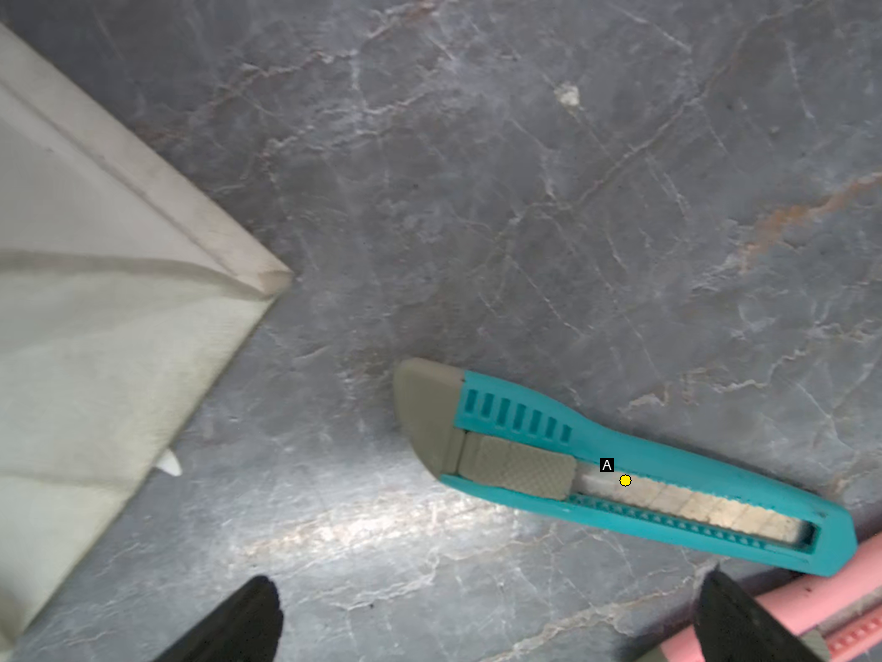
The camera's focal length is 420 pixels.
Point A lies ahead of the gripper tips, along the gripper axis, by 5cm.
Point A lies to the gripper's right.
